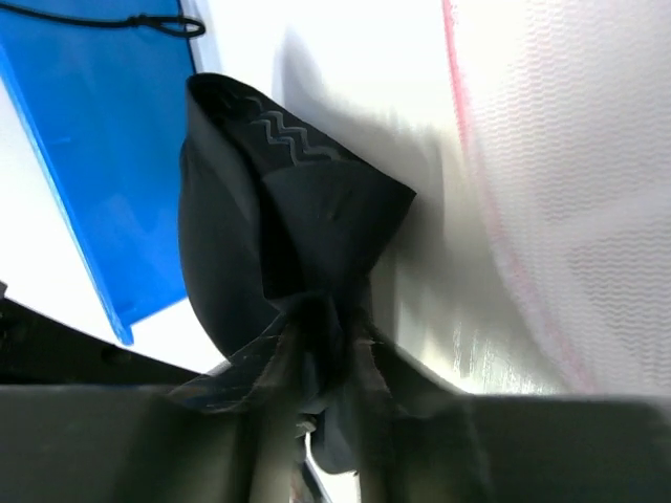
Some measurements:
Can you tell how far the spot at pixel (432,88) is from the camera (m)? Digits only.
0.104
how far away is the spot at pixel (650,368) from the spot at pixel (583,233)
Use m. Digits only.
0.027
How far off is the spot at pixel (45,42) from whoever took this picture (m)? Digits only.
0.265
